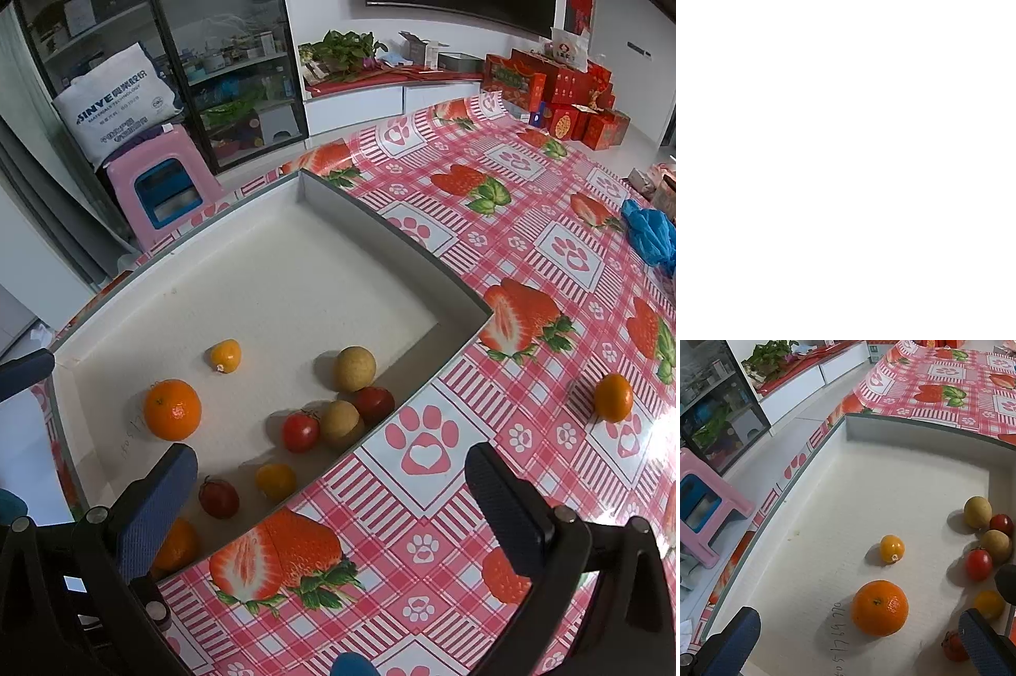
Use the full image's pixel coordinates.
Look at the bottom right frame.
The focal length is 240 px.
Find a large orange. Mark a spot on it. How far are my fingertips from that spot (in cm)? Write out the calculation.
Where the fingertips would meet: pixel (858, 602), depth ≈ 13.1 cm
Large orange: pixel (880, 608), depth ≈ 14.8 cm
Ahead = object depth - fingertip depth = 14.8 - 13.1 = 1.7 cm
Right of the fingertips ≈ 1.4 cm
Down from the fingertips ≈ 0.8 cm
Total distance = √(ahead² + right² + down²) = √(1.7² + 1.4² + 0.8²) = 2.3 cm
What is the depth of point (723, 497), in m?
0.916
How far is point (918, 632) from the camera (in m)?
0.166
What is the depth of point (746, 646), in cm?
8.7
